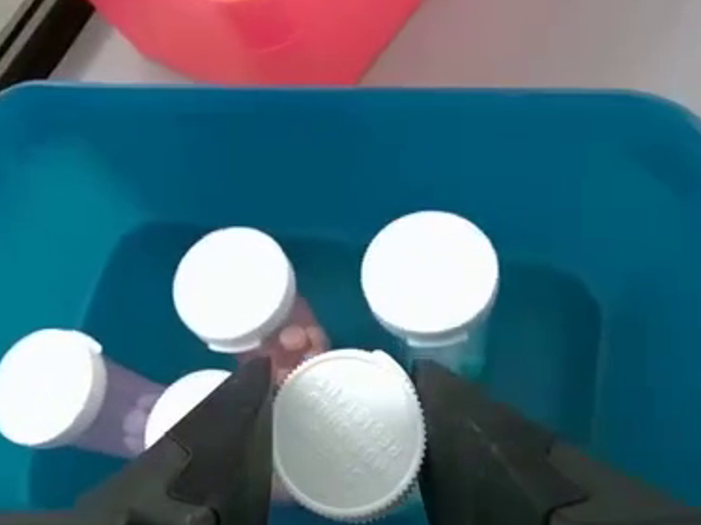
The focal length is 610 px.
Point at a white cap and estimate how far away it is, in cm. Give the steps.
Location: (429, 264)
Opposite edges: (382, 324), (477, 229)
Span in pixels = √((477 − 382)² + (324 − 229)²) = 134 px
Real span ≈ 2.7 cm
Distance = focal length × real span ÷ span in pixels = 610 × 2.7 ÷ 134 = 12.3 cm
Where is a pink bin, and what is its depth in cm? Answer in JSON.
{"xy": [305, 32], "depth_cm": 17.6}
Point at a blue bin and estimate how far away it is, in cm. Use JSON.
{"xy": [98, 172], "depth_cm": 19.9}
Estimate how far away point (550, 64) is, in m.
0.201
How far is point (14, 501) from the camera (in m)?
0.192
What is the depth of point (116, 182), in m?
0.204
